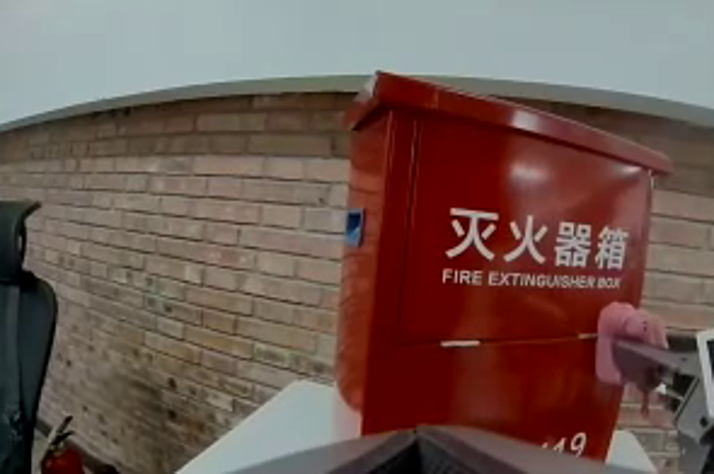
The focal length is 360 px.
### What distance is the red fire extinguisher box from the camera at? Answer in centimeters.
32.1 centimetres

